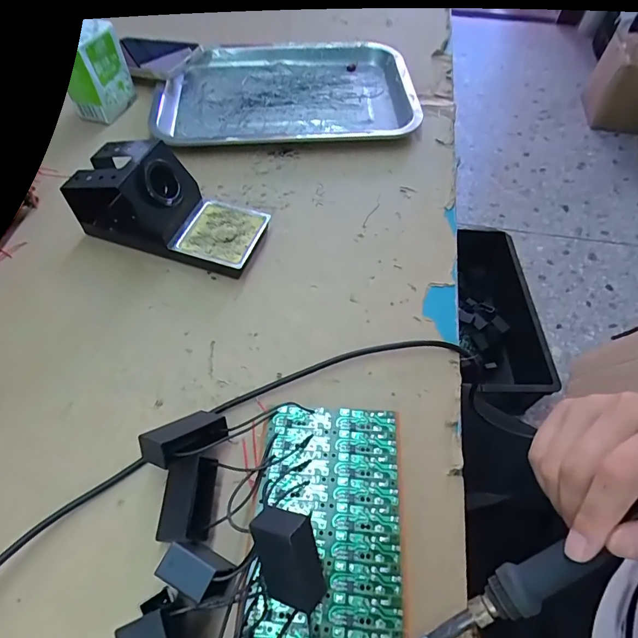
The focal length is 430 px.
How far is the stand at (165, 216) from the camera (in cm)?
38.2
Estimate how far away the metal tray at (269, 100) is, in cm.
52.8
